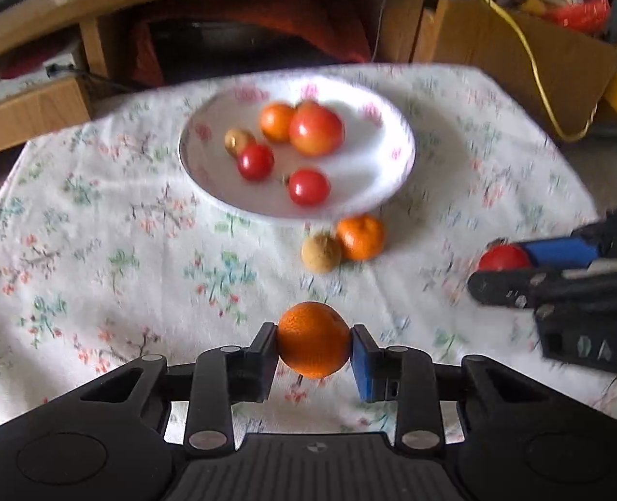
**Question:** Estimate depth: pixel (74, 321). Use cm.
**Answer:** 19.8 cm

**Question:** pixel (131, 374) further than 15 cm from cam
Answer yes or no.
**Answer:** no

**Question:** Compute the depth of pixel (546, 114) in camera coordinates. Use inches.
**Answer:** 18.9 in

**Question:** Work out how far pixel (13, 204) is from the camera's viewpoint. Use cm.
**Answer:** 24.9 cm

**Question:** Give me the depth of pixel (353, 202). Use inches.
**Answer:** 10.1 in

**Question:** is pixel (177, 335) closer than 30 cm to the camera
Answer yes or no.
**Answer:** yes

